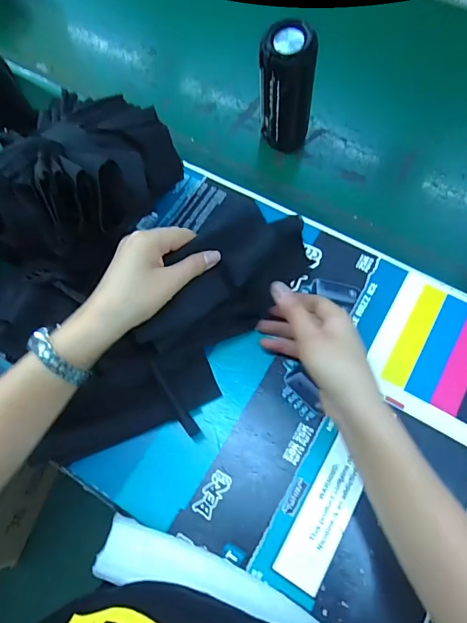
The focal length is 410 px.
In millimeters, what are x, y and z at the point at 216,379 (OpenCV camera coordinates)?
(-18, 72, 436)

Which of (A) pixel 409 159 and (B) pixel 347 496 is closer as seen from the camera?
(B) pixel 347 496

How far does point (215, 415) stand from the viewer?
424mm

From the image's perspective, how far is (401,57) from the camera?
1.983 ft

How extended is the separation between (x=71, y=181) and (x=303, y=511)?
364 mm

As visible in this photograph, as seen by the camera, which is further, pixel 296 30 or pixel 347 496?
pixel 296 30

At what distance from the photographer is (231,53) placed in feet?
2.109

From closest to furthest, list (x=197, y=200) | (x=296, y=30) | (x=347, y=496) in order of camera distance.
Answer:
(x=347, y=496) → (x=296, y=30) → (x=197, y=200)

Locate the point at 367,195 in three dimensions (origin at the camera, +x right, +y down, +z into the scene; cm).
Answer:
(17.1, -14.8, 52.6)

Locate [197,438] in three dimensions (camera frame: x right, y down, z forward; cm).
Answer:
(-3.6, 12.9, 41.8)

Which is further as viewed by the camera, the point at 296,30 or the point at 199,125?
the point at 199,125

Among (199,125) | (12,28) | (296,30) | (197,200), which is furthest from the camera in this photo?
(12,28)

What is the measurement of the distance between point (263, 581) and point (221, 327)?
0.236 meters

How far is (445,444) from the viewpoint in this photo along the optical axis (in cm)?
39.8

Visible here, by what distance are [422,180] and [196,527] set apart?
0.486 metres

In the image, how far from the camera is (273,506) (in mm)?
386

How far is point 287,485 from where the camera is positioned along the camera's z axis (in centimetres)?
39.3

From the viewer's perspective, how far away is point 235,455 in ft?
1.338

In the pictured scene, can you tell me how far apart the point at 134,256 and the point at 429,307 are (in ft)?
1.056

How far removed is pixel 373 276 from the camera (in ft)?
1.550

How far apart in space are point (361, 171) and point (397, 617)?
0.480 metres

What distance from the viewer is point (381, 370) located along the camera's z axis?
0.436m

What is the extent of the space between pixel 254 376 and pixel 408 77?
48.9 cm
